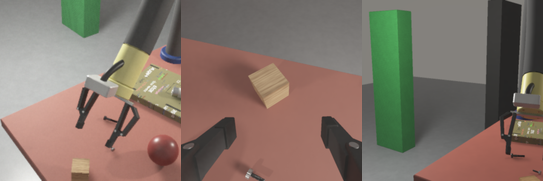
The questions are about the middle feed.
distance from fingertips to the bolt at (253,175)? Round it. 3 in
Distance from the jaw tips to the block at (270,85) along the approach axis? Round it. 2 in
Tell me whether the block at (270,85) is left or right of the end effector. left
